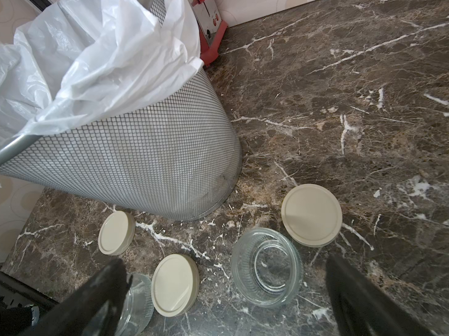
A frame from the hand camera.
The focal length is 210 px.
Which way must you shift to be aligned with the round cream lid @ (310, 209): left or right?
right
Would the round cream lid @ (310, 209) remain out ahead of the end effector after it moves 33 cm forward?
nope
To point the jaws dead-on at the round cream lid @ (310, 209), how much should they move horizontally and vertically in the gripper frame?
11.6 cm to the right, 11.1 cm down
